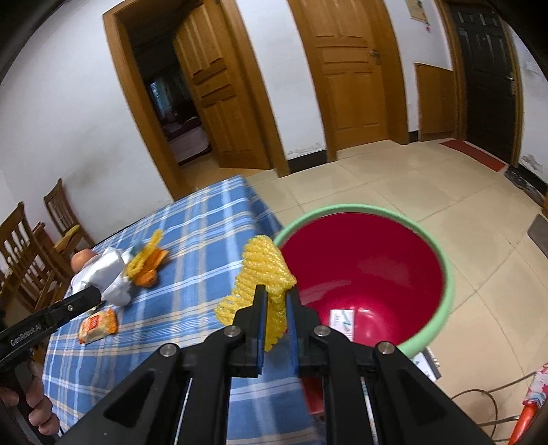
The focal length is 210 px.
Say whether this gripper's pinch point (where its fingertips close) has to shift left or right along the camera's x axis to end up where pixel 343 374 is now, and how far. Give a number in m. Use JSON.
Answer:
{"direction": "right", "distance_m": 0.020}

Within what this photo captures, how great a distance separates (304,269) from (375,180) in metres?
1.272

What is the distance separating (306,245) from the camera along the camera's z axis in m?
0.330

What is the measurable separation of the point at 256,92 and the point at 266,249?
150.4 centimetres

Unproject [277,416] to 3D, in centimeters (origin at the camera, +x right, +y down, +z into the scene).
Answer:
(0.2, 13.8, 12.0)

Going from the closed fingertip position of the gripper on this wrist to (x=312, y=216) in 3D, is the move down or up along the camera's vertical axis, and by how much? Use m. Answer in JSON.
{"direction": "up", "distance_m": 0.069}

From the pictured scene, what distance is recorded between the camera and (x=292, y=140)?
152.0cm

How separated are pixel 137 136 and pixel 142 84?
1.566ft

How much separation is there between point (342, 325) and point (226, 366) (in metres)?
0.396

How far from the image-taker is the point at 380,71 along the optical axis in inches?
54.13

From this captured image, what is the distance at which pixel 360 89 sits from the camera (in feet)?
4.884

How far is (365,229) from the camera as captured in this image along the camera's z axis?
1.041ft

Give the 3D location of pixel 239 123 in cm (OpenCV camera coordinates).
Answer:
(-31.7, -103.4, 168.6)

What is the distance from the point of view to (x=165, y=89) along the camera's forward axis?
283.2 cm

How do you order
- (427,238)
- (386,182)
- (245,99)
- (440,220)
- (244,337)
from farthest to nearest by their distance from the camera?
1. (245,99)
2. (386,182)
3. (440,220)
4. (427,238)
5. (244,337)

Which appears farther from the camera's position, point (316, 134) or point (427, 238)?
point (316, 134)

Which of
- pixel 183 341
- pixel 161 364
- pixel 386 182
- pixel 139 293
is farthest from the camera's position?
pixel 386 182

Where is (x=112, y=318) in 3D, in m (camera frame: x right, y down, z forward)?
(-0.239, 0.118, 0.225)

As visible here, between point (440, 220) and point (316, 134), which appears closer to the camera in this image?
point (440, 220)

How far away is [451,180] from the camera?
111.2cm

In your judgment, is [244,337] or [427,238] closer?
[244,337]

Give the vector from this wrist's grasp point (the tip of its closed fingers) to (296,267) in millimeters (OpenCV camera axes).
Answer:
(33, 11, 205)

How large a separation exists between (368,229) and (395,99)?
6.741 feet

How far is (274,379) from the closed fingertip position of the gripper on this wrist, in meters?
0.081

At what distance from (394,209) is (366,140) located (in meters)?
1.159

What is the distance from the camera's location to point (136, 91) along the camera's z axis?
3.232 ft

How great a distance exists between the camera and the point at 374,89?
1.498 m
